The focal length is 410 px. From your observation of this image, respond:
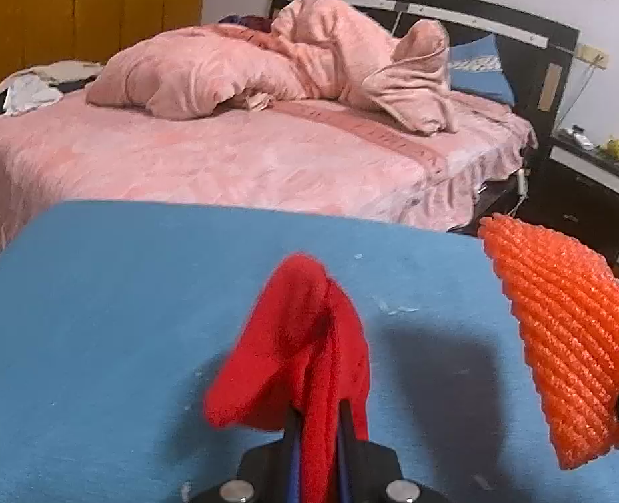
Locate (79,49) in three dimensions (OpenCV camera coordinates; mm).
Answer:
(-1649, -1537, 2386)

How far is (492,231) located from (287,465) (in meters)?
0.183

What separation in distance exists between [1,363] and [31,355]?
0.082ft

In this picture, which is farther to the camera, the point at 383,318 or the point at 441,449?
the point at 383,318

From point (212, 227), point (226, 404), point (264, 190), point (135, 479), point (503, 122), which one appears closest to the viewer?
point (226, 404)

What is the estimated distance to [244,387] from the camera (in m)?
0.125

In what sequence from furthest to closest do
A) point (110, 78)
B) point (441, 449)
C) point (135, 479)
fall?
1. point (110, 78)
2. point (441, 449)
3. point (135, 479)

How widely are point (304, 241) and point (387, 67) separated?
2.641 feet

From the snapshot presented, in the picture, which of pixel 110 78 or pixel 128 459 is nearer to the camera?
pixel 128 459

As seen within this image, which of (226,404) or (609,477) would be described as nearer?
(226,404)

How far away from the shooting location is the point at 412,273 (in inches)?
14.06

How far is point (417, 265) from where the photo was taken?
1.213ft

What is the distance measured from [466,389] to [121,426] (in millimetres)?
217

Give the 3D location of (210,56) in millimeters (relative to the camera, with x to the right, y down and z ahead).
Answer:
(-226, -458, 856)

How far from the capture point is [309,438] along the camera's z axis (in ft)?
0.298

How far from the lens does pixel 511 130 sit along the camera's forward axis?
150.3 cm

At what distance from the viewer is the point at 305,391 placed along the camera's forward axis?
0.107 meters

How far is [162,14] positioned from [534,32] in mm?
2688

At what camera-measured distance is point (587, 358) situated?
147mm

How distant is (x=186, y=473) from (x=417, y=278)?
0.822 ft

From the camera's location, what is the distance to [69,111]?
979mm

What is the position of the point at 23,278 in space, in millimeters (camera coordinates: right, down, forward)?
(-251, 13, 296)

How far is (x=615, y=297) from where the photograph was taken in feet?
0.526
